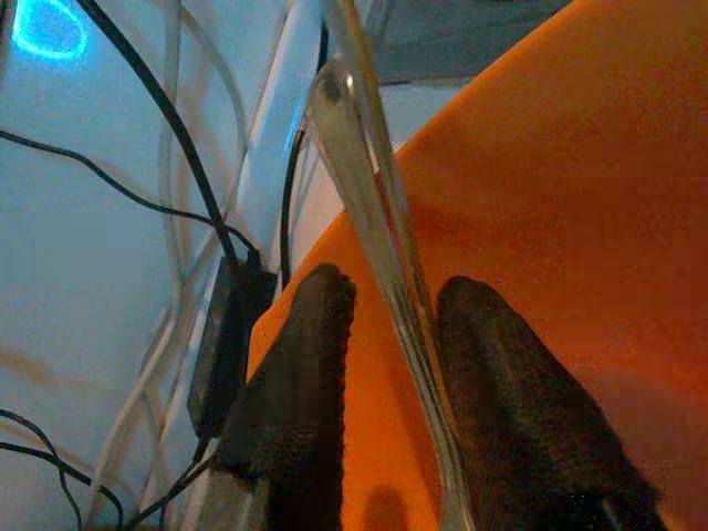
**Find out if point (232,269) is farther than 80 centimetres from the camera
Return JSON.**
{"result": false}

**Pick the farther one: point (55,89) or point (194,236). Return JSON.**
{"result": "point (194,236)"}

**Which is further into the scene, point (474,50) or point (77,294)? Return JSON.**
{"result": "point (77,294)"}

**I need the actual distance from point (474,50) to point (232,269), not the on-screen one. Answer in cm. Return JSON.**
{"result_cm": 22.3}

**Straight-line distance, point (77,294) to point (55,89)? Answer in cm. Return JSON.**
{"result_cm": 14.7}

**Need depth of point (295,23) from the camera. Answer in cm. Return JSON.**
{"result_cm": 34.0}

